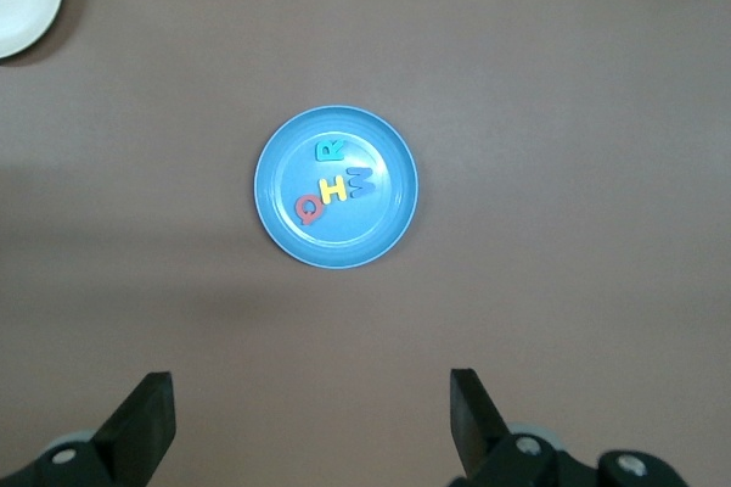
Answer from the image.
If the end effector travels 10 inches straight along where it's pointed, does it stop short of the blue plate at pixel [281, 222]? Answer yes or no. Yes.
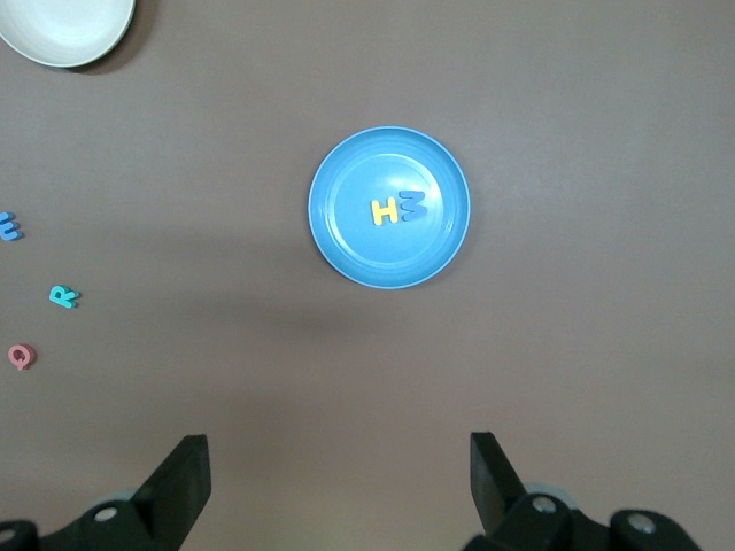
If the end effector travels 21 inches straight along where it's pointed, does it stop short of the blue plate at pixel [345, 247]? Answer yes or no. No.
